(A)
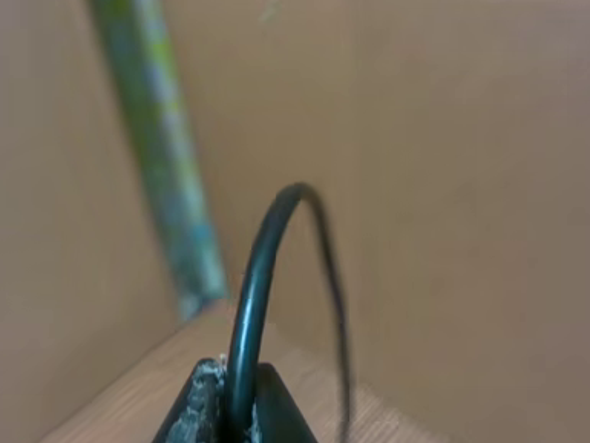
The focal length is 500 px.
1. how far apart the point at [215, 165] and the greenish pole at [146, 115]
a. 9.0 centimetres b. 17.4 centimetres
a.
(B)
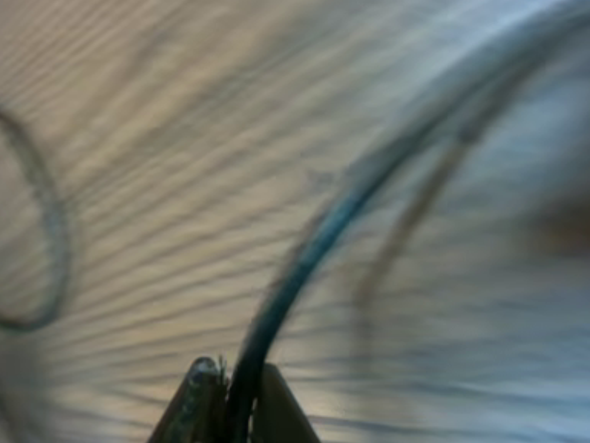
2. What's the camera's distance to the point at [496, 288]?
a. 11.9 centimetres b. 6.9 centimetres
a.
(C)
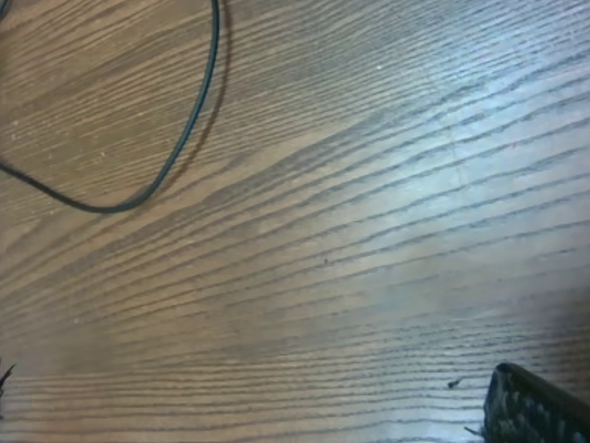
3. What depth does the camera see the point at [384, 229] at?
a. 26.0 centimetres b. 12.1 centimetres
a.
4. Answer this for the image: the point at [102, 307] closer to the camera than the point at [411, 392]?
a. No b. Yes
a.
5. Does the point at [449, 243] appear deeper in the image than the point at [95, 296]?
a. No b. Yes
a.
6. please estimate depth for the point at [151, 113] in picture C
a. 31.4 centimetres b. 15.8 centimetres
a.
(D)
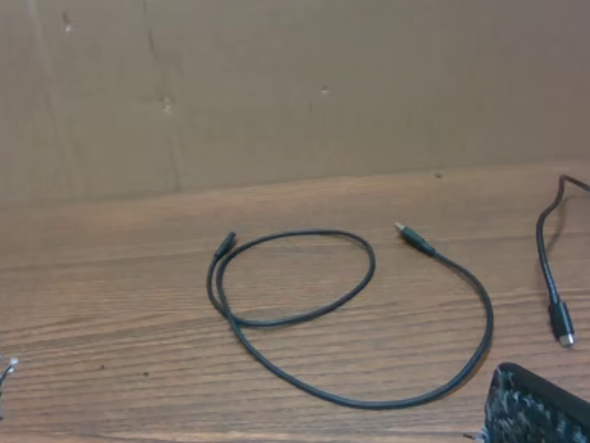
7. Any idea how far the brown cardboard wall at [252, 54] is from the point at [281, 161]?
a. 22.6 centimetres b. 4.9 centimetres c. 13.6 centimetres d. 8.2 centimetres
c.
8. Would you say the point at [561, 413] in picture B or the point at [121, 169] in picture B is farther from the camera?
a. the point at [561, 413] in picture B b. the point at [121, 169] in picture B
b.
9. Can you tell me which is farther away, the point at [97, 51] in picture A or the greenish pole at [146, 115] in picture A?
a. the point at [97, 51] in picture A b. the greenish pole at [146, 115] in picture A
b.
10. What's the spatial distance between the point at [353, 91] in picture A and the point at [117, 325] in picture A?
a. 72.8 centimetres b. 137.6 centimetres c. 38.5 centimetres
c.
